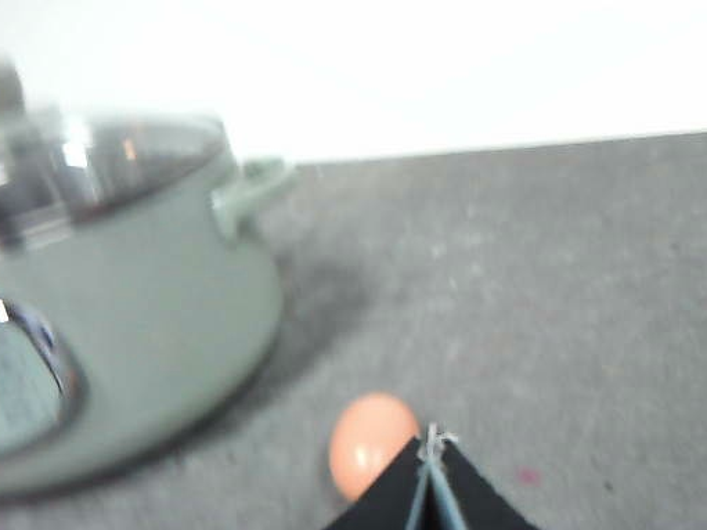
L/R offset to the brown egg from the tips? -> 27 mm to the left
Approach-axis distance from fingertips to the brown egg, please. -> roughly 141 mm
